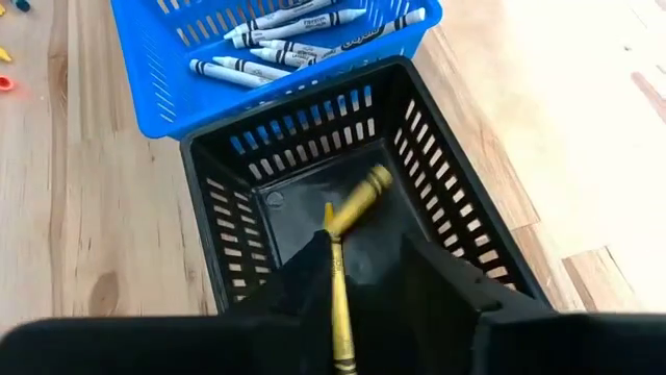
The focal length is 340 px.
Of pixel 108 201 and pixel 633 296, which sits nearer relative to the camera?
pixel 633 296

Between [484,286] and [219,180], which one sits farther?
[219,180]

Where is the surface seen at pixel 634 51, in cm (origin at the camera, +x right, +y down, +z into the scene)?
(18.5, -8.5, 21.0)

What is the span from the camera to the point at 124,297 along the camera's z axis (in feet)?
0.608

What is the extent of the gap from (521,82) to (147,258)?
248 millimetres

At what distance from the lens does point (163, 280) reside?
187mm

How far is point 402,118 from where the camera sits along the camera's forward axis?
0.172 metres

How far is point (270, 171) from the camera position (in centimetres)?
19.4

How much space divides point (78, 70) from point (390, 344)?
28.2cm

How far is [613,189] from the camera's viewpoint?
0.182 metres

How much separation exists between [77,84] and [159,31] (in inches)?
3.44

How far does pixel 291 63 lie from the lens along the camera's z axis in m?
0.220

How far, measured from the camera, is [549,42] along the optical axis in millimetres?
218

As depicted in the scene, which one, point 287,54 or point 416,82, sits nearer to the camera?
point 416,82

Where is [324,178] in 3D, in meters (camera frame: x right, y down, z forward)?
(-0.009, -0.005, 0.196)

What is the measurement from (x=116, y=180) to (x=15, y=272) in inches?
2.93

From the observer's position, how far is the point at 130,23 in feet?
0.589

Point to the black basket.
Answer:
(437, 208)
